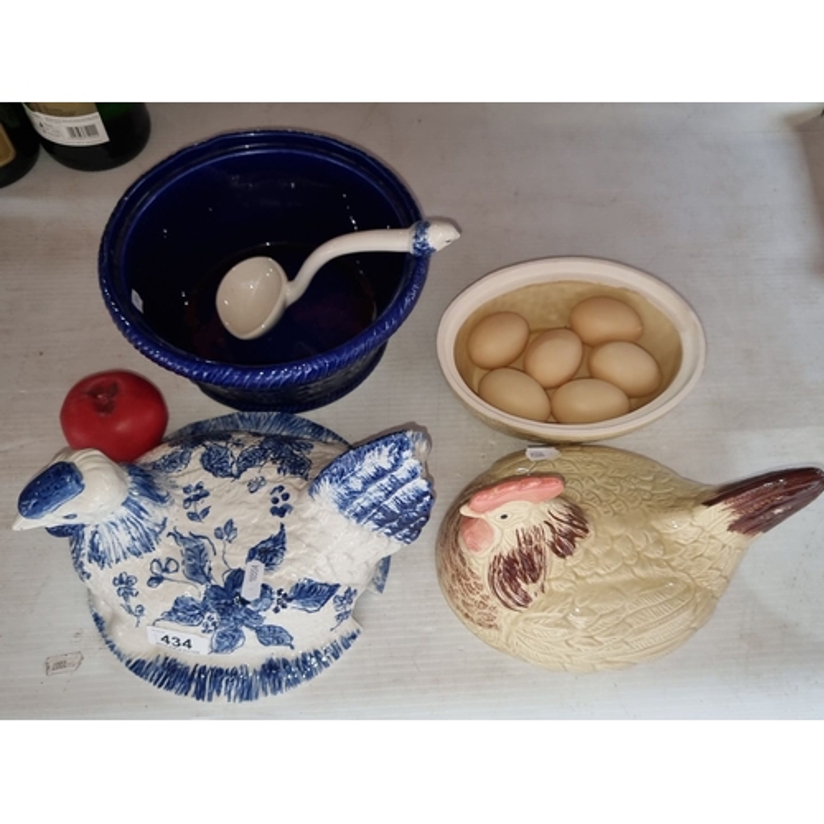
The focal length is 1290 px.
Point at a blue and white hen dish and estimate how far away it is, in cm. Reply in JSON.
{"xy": [233, 546], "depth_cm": 84.3}
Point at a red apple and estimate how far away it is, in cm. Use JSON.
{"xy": [114, 414], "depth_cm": 96.3}
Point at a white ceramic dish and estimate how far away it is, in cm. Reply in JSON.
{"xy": [552, 310], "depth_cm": 102.1}
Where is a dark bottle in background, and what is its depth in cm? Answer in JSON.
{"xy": [91, 132], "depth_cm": 108.1}
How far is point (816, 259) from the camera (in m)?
1.108
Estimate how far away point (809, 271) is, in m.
1.102
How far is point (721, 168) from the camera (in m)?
1.160
